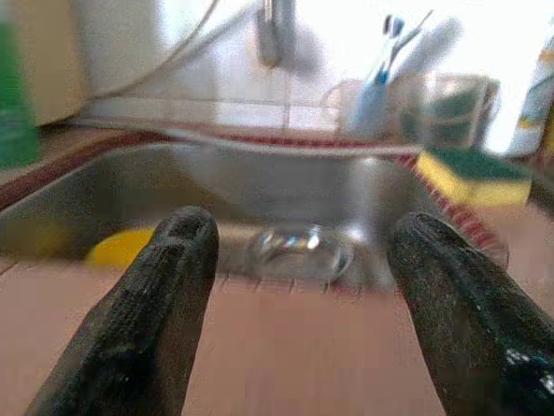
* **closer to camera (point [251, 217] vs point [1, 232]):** point [1, 232]
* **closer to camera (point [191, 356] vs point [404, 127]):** point [191, 356]
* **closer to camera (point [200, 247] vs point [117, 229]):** point [200, 247]
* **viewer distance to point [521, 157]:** 49.9 cm
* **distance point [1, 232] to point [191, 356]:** 30.7 cm
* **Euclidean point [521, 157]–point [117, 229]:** 53.8 cm
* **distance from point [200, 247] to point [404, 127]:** 44.7 cm
